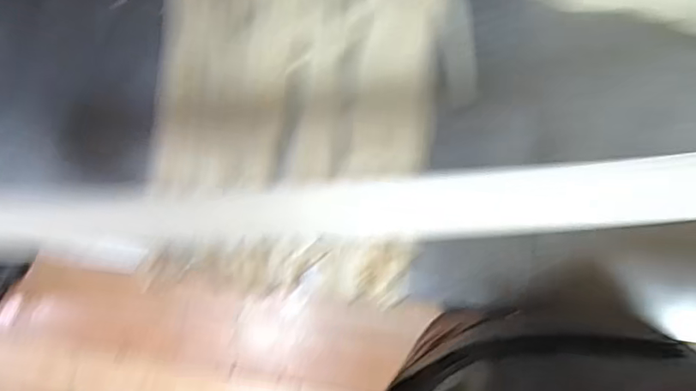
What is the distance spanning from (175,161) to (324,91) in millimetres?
174

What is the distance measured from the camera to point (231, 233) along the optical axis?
55.2 cm

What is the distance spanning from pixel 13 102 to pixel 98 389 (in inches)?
43.95

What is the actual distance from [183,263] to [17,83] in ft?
0.950

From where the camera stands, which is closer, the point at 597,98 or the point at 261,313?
the point at 597,98

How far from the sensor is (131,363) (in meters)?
1.507

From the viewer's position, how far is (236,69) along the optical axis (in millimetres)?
570

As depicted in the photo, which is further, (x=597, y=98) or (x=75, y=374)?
(x=75, y=374)

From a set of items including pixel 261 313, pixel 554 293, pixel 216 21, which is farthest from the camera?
pixel 261 313

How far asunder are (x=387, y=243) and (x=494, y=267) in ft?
0.340

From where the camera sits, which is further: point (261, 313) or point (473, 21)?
point (261, 313)

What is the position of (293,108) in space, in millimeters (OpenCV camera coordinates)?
(-55, -89, 556)

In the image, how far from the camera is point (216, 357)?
57.61 inches

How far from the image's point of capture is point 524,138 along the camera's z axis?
1.747 ft

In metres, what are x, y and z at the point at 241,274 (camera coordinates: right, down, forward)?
(-0.106, 0.079, 0.554)

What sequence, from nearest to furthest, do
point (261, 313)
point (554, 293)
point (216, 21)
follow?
point (554, 293) < point (216, 21) < point (261, 313)

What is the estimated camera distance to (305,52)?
555 millimetres

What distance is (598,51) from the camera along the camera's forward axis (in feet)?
1.674

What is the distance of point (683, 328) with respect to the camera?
50.3 cm

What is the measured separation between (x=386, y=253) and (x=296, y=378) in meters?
1.004

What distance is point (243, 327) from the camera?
1.451 m

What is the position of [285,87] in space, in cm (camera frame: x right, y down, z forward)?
(-6.4, -11.0, 55.8)

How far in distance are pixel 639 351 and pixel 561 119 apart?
0.279 m
